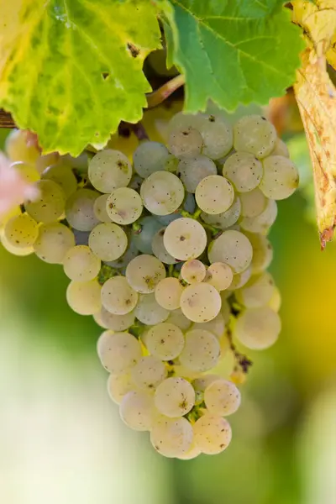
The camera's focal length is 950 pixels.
Prompt: will need to grip the pale yellow grape seen at (258, 328), how wide is it
Tell me briefly.
Response: roughly 14 millimeters

Prompt: Distance of the pale yellow grape seen at (258, 328) from the lens? Answer in a sentence.
Response: The pale yellow grape seen at (258, 328) sits about 291 millimeters away.

